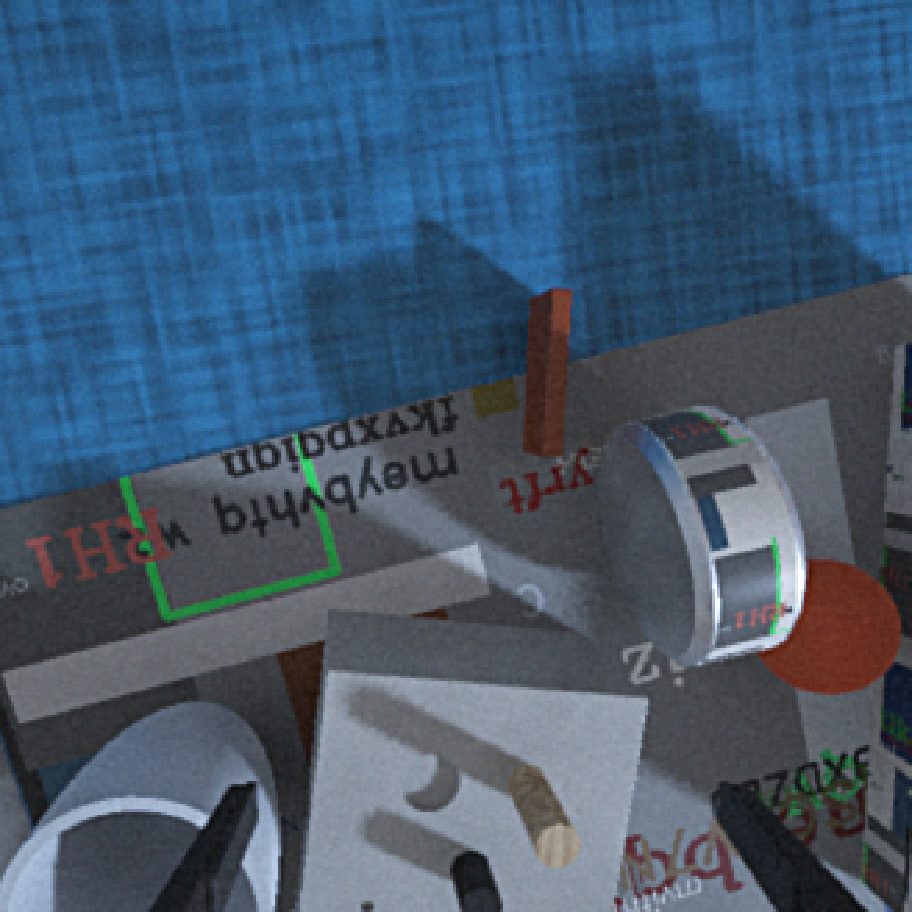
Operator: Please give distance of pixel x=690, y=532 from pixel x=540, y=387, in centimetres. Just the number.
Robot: 8
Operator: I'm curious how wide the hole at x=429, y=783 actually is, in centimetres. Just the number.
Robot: 2
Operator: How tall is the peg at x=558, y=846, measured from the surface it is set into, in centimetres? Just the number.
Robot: 3
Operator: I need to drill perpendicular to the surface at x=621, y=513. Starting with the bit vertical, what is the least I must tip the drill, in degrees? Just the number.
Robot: 90
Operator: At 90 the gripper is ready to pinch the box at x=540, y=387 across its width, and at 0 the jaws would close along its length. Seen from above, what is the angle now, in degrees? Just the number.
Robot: 88
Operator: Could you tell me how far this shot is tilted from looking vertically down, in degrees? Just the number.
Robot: 10
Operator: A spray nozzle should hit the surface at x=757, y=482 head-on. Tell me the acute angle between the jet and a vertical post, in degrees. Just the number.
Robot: 30
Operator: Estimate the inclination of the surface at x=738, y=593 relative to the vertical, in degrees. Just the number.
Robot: 78
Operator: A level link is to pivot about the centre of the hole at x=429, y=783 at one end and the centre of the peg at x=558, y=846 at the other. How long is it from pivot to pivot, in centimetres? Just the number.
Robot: 3
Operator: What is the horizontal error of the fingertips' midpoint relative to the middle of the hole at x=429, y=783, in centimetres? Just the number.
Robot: 5
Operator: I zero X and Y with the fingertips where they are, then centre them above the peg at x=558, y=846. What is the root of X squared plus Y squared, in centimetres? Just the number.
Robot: 6
